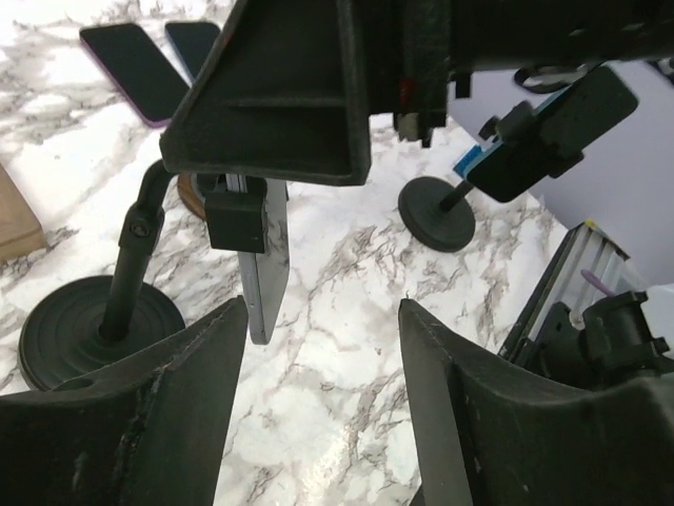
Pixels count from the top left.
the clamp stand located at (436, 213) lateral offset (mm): 132 to the right
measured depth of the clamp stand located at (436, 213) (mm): 534
